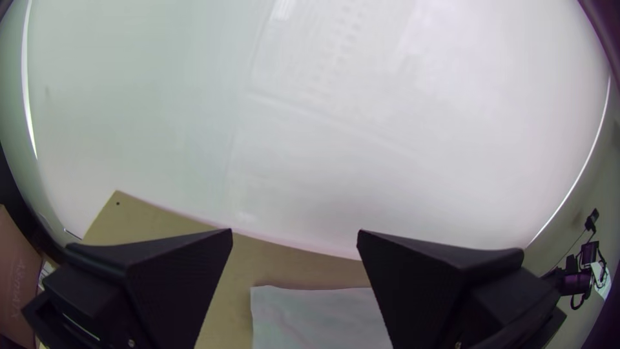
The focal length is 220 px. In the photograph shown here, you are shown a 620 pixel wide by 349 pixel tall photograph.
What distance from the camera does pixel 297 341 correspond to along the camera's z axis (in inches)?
9.76

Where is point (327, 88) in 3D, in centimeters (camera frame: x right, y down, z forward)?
(3.8, -10.6, 24.9)

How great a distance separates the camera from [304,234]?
39.2 centimetres

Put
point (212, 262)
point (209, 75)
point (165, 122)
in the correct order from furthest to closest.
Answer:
point (165, 122)
point (209, 75)
point (212, 262)

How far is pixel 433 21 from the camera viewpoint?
18.1 cm

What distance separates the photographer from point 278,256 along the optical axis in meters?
0.36

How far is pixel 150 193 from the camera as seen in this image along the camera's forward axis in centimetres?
33.6

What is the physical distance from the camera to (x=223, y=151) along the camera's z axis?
29.7 centimetres

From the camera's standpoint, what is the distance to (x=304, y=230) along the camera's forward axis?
1.266 ft

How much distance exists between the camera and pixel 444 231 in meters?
0.41

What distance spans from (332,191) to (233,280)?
0.662 feet

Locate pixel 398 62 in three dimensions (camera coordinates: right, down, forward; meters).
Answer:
(0.124, -0.138, 0.222)

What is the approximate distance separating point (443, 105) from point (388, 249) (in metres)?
0.28

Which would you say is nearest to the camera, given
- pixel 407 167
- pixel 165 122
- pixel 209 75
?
pixel 209 75

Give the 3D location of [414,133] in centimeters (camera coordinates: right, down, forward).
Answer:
(17.0, -6.2, 28.2)

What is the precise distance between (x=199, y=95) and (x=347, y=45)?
0.616ft

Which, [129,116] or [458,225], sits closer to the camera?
[129,116]

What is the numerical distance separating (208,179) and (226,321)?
21.0 cm

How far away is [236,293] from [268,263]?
77mm

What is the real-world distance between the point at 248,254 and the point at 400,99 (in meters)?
0.32

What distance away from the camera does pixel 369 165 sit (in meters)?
0.31

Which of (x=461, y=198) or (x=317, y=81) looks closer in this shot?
(x=317, y=81)
